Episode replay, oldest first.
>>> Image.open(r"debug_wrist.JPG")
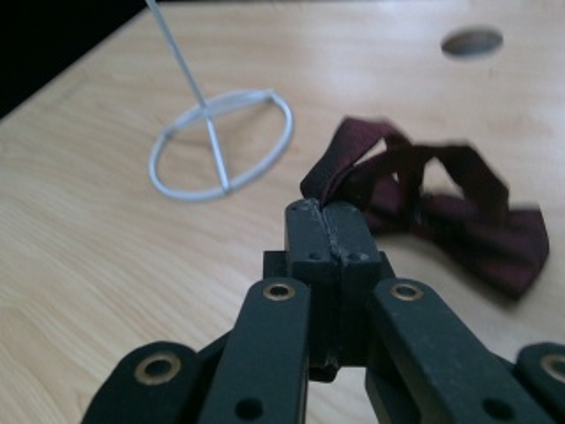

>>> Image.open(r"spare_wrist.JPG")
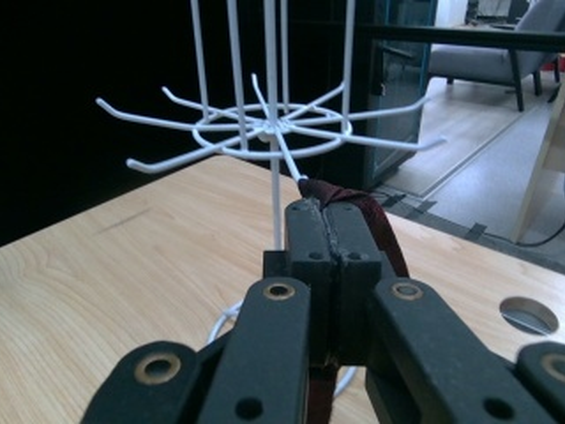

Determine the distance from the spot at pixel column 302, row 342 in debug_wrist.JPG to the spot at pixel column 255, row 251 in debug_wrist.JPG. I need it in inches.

7.6

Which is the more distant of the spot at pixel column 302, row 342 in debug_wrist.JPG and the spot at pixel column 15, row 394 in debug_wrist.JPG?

spot at pixel column 15, row 394 in debug_wrist.JPG

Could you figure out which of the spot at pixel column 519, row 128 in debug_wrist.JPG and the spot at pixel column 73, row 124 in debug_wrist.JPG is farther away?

spot at pixel column 73, row 124 in debug_wrist.JPG

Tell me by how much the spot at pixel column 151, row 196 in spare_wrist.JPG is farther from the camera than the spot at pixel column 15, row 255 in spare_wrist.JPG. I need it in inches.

4.2

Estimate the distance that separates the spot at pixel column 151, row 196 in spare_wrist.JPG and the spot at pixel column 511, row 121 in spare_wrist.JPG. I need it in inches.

108.8

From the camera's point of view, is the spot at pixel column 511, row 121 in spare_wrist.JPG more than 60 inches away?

yes

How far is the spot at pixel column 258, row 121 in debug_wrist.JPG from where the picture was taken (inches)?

13.5

